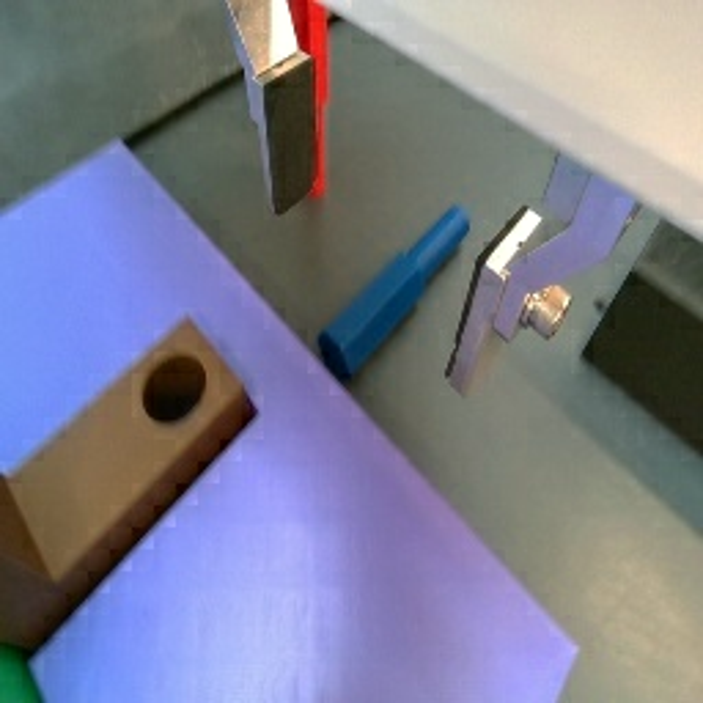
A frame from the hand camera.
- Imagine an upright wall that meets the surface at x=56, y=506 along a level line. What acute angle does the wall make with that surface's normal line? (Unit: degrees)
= 0
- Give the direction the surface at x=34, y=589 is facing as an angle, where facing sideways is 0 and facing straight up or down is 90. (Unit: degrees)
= 3
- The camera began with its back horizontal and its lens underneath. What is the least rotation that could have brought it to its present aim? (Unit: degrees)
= 36
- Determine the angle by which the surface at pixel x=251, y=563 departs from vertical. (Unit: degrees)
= 90
